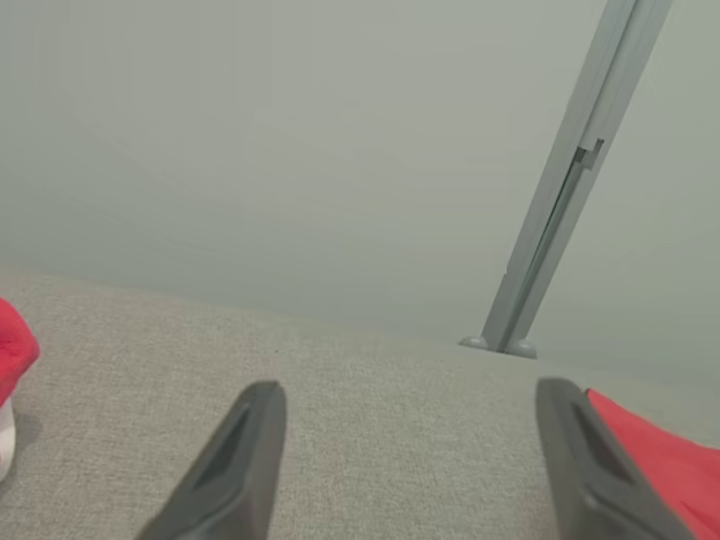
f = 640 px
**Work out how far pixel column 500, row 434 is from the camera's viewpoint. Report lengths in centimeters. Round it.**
Roughly 34cm

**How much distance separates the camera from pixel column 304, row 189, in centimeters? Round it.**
Roughly 67cm

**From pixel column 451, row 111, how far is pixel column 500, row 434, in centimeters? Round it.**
Roughly 40cm

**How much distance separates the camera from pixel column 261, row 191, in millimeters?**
Roughly 664mm

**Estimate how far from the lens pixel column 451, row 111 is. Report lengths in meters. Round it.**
Roughly 0.65m

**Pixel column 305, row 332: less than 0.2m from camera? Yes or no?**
No

